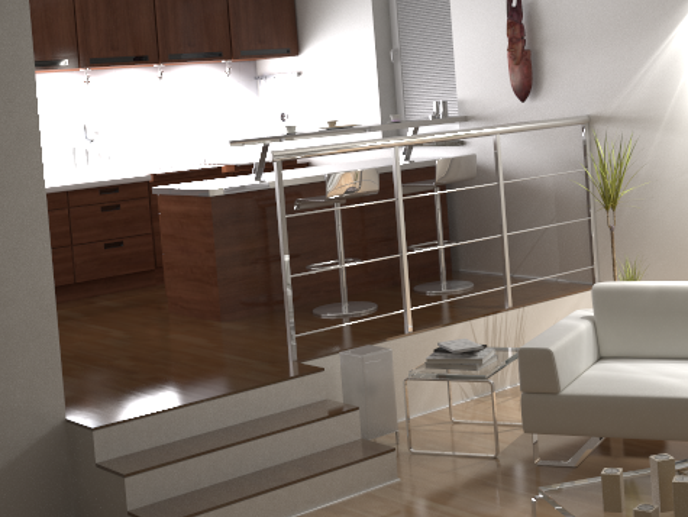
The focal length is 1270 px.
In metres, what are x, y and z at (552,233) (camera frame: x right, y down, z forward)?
(1.33, -0.16, 8.01)

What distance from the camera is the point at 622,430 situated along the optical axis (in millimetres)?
5502

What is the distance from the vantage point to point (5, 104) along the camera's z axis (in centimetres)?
539

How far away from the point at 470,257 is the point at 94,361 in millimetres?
2884

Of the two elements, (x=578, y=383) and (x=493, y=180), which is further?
(x=493, y=180)

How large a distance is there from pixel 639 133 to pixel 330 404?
2585 mm

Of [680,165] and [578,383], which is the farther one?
[680,165]

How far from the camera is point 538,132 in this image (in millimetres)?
7967

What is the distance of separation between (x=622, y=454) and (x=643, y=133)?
2.18 metres

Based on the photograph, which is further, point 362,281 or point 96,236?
point 96,236

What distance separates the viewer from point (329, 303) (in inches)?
312

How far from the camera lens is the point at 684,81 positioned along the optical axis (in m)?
7.00

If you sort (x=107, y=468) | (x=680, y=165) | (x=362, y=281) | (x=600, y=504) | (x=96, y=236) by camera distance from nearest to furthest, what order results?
(x=600, y=504) < (x=107, y=468) < (x=680, y=165) < (x=362, y=281) < (x=96, y=236)

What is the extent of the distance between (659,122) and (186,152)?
4.20 meters

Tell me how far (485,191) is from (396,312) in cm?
191

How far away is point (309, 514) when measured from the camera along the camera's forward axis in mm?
5515

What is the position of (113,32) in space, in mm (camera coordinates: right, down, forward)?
(-1611, -1588, 8912)

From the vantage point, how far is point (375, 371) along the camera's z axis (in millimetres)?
6290

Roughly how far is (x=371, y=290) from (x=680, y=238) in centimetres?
208

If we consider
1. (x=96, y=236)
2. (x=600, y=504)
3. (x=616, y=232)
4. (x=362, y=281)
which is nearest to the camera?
(x=600, y=504)

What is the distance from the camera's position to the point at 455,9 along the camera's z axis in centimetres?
840

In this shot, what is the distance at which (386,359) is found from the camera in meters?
6.33

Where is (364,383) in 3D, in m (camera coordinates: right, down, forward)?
(0.10, 0.60, 6.26)
